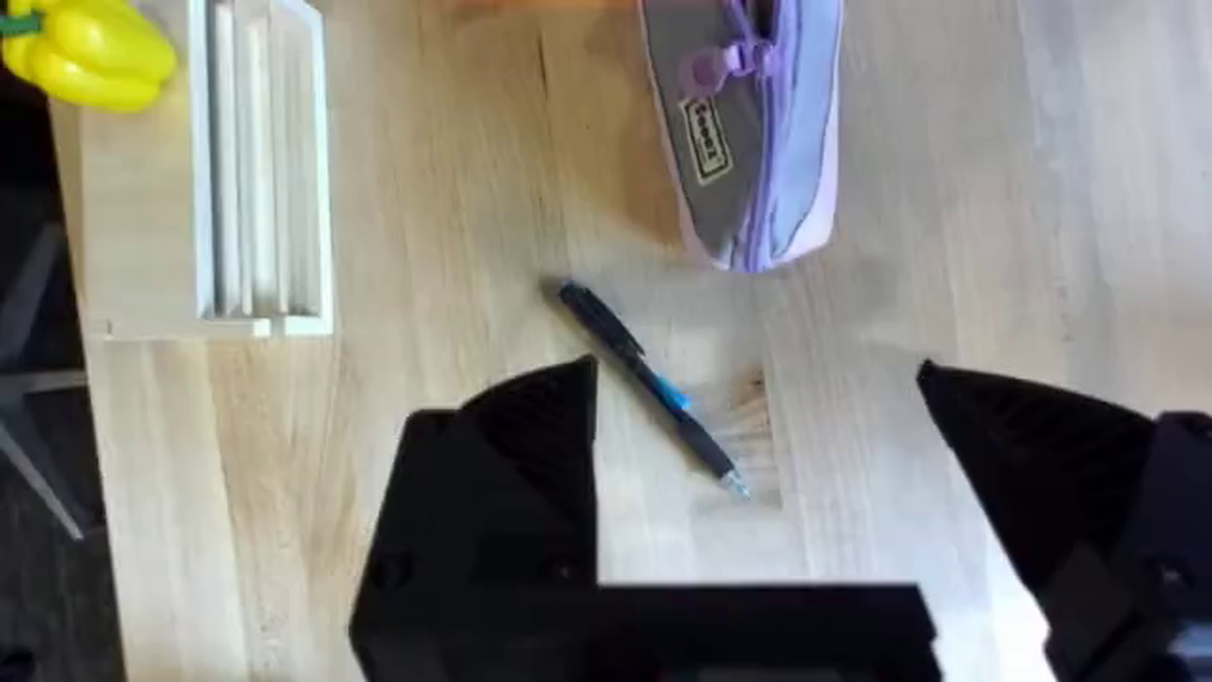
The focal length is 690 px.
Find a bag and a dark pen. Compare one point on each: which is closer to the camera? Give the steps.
Bag: at (743, 53), depth ≈ 24.8 cm
Dark pen: at (578, 300), depth ≈ 36.0 cm
Depths: 24.8 < 36.0
Closer to the camera: bag
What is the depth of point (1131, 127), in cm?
32.0
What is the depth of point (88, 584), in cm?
137.0
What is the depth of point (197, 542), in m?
0.420
